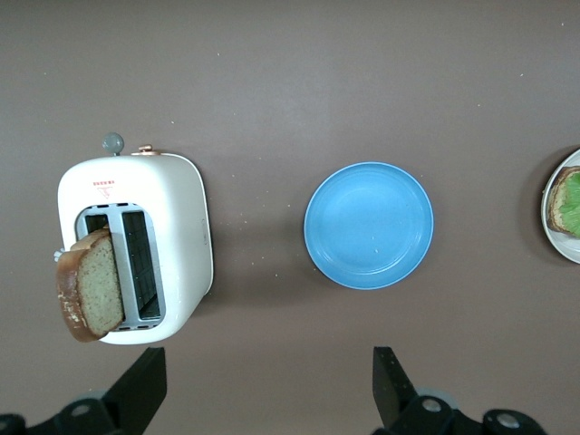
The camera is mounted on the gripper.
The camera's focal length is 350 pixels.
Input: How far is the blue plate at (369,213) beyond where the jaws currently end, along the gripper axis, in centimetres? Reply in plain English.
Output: The blue plate at (369,213) lies ahead of the gripper tips, along the gripper axis, by 39.0 cm.
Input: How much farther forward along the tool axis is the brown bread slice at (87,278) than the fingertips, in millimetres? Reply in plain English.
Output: Along where the gripper points, the separation between its tips and the brown bread slice at (87,278) is 182 mm.
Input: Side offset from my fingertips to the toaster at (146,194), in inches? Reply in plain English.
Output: The off-center distance of the toaster at (146,194) from the gripper centerline is 6.0 in to the left.
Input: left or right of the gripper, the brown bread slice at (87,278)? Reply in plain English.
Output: Relative to the end effector, the brown bread slice at (87,278) falls on the left.
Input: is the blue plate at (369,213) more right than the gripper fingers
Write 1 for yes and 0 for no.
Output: 1
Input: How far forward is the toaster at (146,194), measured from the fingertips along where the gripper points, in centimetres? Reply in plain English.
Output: Ignoring sideways offset, the toaster at (146,194) is ahead of the fingertips along the tool axis by 22.9 cm.
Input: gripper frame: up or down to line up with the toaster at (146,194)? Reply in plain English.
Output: In the gripper's frame, the vertical direction toward the toaster at (146,194) is up.
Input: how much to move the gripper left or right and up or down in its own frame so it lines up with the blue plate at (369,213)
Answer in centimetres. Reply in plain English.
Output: The in-plane displacement from the gripper axis to the blue plate at (369,213) amounts to 12.9 cm to the right and 4.1 cm up.
